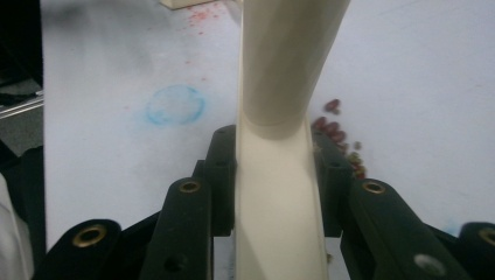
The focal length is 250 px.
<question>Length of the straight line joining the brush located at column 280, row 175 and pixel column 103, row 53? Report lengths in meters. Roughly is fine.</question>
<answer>0.25</answer>
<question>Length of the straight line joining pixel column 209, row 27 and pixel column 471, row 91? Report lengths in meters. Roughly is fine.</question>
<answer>0.25</answer>
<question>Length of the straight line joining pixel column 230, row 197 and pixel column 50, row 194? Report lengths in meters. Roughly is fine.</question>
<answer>0.16</answer>
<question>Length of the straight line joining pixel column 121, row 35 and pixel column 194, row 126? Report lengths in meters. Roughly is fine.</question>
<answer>0.15</answer>
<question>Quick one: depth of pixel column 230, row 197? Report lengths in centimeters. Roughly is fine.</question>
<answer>8</answer>
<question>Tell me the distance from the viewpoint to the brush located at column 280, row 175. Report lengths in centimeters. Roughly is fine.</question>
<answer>9</answer>
